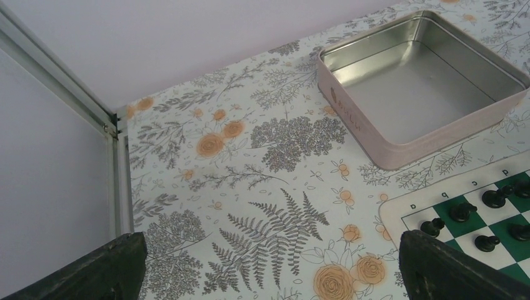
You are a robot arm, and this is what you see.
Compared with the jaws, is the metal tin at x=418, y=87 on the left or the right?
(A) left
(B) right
(B)

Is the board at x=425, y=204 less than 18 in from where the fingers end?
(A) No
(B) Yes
(B)

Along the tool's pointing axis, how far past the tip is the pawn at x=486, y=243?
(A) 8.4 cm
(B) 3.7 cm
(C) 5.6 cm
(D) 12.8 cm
(D)

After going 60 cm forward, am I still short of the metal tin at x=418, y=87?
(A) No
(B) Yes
(A)

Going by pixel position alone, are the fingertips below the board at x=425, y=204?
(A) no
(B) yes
(B)

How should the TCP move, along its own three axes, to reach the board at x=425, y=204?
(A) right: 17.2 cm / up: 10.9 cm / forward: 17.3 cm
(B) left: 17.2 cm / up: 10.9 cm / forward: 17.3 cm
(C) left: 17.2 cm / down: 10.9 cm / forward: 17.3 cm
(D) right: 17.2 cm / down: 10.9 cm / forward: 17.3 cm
(D)

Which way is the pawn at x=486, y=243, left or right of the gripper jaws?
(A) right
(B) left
(A)

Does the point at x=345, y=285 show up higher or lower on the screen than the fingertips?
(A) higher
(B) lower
(B)

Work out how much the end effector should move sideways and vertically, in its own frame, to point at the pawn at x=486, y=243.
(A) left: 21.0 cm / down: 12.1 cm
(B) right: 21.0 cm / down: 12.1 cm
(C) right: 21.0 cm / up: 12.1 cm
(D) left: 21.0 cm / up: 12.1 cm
(B)

